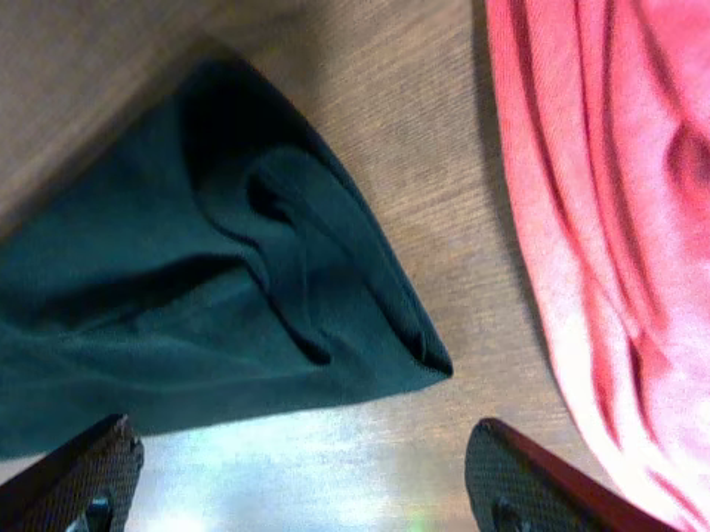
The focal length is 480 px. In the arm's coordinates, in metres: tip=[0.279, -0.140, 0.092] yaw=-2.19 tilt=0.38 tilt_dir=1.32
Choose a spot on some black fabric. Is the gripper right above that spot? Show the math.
Black fabric: pixel (195, 302)
Where the gripper would land: (400, 221)
Offset right in the image ≈ -0.076 m
Offset up in the image ≈ -0.040 m
Image right, in the arm's axes = (cos(yaw), sin(yaw)) = (cos(-2.19), sin(-2.19)) = (-0.580, -0.814)
Image up, in the arm's axes = (-sin(yaw), cos(yaw)) = (0.814, -0.580)
Move = offset right × image right + offset up × image up = -0.076 × (-0.580, -0.814) + (-0.040) × (0.814, -0.580) = (0.012, 0.085) m
Goal = tip + move = (0.279, -0.140) + (0.012, 0.085) = (0.291, -0.055) m
Distance to move = √(0.012² + 0.085²) = 0.086 m
Lined up (within 0.02 m)? 0.086 ≥ 0.02, so no
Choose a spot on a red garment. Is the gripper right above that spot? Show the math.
Red garment: pixel (636, 82)
Where the gripper would land: (400, 221)
Offset right in the image ≈ 0.054 m
Offset up in the image ≈ 0.057 m
Image right, in the arm's axes = (cos(yaw), sin(yaw)) = (cos(-2.19), sin(-2.19)) = (-0.580, -0.814)
Image up, in the arm's axes = (-sin(yaw), cos(yaw)) = (0.814, -0.580)
Move = offset right × image right + offset up × image up = 0.054 × (-0.580, -0.814) + 0.057 × (0.814, -0.580) = (0.015, -0.077) m
Goal = tip + move = (0.279, -0.140) + (0.015, -0.077) = (0.294, -0.217) m
Distance to move = √(0.015² + (-0.077)²) = 0.078 m
Lined up (within 0.02 m)? 0.078 ≥ 0.02, so no
